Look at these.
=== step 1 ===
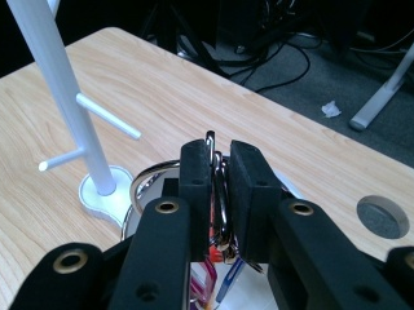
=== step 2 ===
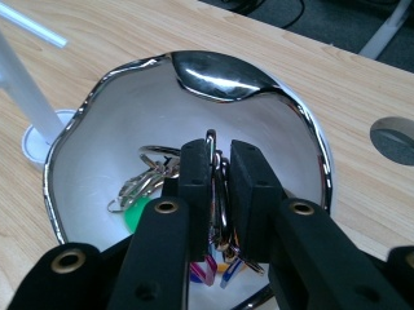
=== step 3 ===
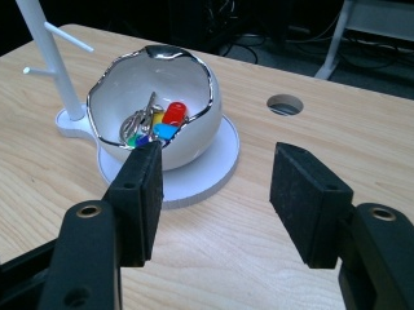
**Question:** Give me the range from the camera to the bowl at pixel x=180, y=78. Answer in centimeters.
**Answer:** Approx. 32.7 cm.

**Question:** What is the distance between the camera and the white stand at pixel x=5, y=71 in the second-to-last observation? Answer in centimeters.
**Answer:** Approx. 16.8 cm.

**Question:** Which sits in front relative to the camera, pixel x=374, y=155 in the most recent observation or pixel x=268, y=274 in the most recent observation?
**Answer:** Pixel x=268, y=274 in the most recent observation.

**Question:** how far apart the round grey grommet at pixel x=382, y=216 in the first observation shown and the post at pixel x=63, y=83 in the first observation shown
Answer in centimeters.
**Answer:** Approx. 32.7 cm.

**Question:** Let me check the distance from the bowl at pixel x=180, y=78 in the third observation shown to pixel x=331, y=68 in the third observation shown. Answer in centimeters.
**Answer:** Approx. 146.6 cm.

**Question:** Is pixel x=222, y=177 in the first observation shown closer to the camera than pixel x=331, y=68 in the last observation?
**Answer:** Yes.

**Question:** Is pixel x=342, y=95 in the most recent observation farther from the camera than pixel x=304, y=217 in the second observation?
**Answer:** Yes.

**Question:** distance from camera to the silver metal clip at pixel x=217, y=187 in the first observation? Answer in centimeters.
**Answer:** Approx. 10.3 cm.

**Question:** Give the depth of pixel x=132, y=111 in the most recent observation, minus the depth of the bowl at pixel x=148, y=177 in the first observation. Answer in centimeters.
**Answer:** 16.3 cm.

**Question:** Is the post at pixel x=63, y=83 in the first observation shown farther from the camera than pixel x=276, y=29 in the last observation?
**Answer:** No.

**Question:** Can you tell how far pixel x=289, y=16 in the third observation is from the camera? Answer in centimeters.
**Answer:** Approx. 144.1 cm.

